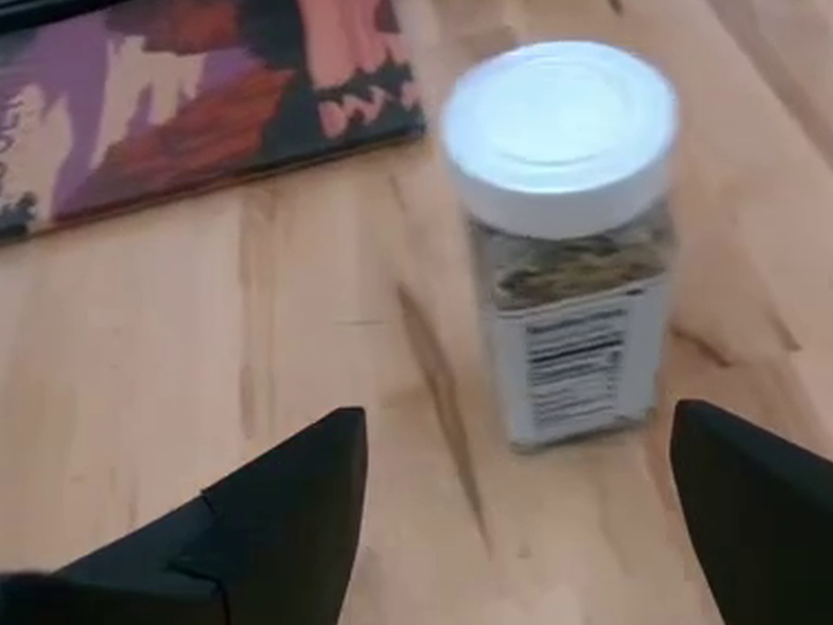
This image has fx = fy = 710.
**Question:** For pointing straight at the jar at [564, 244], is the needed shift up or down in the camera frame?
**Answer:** Up.

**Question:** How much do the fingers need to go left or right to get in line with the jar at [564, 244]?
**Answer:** Right: 9 millimeters.

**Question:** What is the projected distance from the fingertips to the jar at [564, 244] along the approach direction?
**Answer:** Approx. 35 millimeters.

